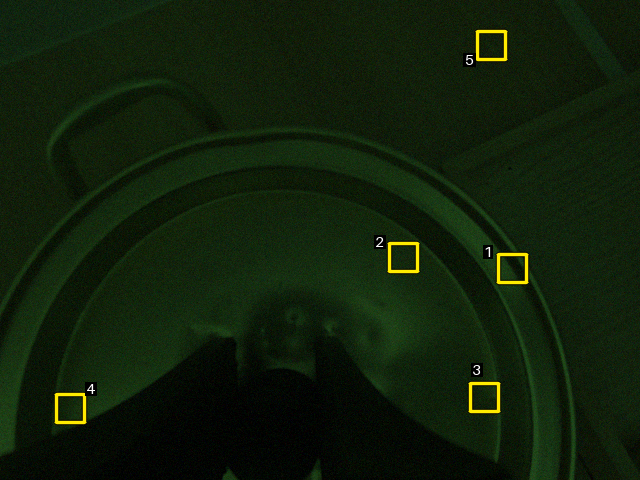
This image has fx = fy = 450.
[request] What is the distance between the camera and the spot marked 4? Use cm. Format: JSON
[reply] {"answer_cm": 13.3}
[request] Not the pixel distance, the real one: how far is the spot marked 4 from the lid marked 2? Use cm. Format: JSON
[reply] {"answer_cm": 11.1}
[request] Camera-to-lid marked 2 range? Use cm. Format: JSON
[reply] {"answer_cm": 14.3}
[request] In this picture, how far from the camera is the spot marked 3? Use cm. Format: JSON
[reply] {"answer_cm": 13.7}
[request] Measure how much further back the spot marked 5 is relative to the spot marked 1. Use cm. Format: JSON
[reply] {"answer_cm": 11.1}
